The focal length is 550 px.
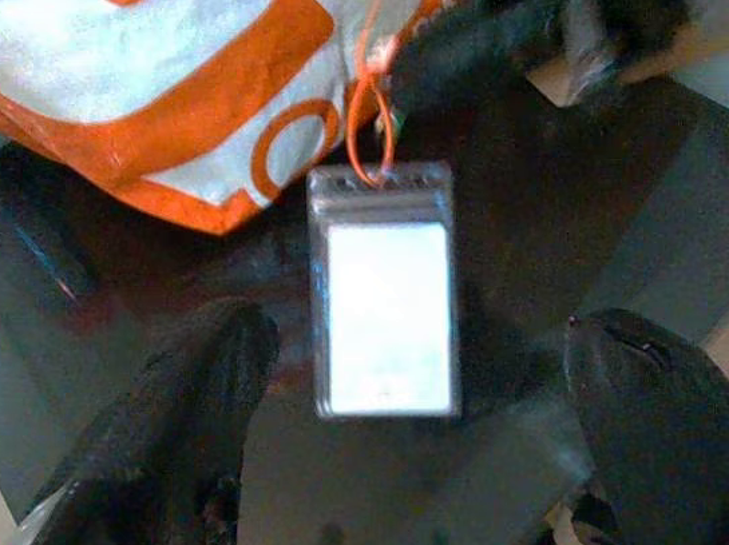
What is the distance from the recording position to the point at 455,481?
9.11 inches

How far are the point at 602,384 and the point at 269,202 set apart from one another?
9.19 inches

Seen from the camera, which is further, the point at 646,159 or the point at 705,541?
the point at 646,159

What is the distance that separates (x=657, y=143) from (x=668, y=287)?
99 millimetres

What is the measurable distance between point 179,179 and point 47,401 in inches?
4.93

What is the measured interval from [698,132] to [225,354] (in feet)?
1.13

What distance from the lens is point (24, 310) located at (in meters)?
0.29

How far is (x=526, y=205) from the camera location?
1.000 feet

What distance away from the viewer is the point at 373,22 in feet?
0.88

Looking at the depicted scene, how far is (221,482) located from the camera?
75mm

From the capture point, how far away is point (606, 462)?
86 mm

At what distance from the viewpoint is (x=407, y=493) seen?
0.23 meters

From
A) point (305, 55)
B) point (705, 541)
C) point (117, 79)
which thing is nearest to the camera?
point (705, 541)

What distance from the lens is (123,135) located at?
0.774ft

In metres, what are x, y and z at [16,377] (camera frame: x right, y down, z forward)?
(-0.173, 0.052, 0.269)

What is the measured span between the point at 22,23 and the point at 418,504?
0.24 meters

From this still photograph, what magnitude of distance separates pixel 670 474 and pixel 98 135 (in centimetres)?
24.2

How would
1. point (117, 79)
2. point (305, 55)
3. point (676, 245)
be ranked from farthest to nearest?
point (676, 245), point (305, 55), point (117, 79)

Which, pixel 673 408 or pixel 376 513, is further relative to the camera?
pixel 376 513

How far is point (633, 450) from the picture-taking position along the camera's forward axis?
0.08 metres

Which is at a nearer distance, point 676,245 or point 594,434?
point 594,434

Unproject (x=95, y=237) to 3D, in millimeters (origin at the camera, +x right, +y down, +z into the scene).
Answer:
(-153, -20, 309)

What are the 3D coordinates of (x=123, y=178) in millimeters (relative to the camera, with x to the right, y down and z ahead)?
(-114, -44, 258)
